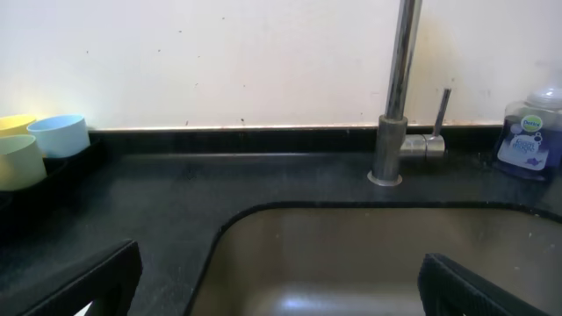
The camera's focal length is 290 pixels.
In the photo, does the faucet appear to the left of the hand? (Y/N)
N
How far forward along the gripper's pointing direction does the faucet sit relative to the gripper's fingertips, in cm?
About 28.2cm
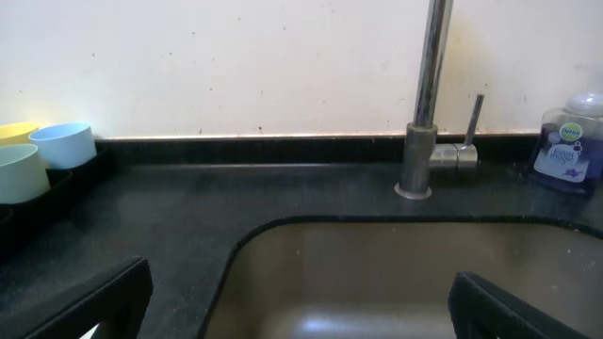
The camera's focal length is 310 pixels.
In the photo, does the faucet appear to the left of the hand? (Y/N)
N
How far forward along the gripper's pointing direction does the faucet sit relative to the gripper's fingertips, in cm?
About 28.2cm
